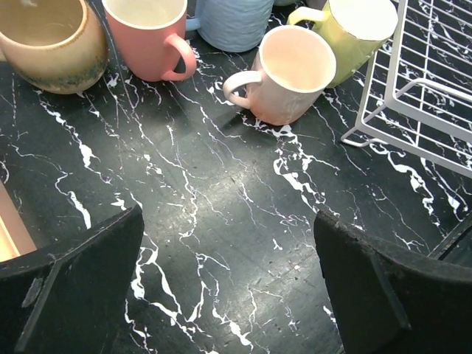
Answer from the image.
Input: Is the pale yellow cup at x=355, y=27 nearer the camera than the rack at x=431, y=85, or is it the reverse?
(A) the pale yellow cup (B) the rack
Output: B
Input: How wide does the hand have to open to take the peach mug at x=293, y=66?
(A) 0.113 meters (B) 0.060 meters
Output: A
Input: Let me know the depth of the pink mug at x=148, y=29.
(A) 0.088 meters (B) 0.049 meters (C) 0.155 meters (D) 0.274 meters
Output: D
